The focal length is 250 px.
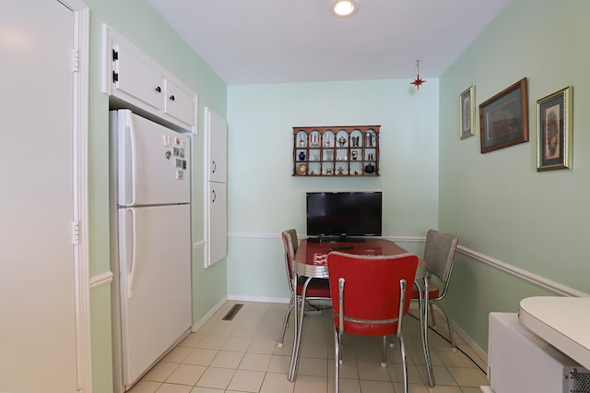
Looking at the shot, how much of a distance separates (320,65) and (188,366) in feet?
9.88

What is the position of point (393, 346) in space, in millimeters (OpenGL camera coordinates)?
(864, -1318, -2197)

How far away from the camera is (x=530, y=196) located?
5.21 ft

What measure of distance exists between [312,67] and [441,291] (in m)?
2.76

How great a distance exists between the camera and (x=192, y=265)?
2406 mm

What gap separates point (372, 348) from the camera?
7.24 feet

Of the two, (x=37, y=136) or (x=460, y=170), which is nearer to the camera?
(x=37, y=136)

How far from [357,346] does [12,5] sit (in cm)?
298

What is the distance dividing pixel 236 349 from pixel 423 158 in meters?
2.80

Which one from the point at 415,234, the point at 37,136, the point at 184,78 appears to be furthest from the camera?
the point at 415,234

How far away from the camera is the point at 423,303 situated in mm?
1767

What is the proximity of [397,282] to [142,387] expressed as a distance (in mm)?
1851

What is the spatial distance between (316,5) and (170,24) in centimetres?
120

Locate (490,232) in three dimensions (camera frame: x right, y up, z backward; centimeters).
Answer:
(155, -28, -197)

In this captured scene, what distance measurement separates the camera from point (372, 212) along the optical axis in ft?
9.01

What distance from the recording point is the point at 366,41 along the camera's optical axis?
2.23 metres

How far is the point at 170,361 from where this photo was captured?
199 cm

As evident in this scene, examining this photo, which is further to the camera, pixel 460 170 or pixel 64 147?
pixel 460 170

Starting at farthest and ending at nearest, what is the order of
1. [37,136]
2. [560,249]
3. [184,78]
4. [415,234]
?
[415,234] > [184,78] > [560,249] > [37,136]

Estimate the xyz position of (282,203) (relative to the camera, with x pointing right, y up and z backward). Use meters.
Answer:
(-0.16, -0.09, -3.12)

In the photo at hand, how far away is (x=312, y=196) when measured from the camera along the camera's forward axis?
9.23 ft

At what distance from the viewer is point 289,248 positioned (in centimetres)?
210
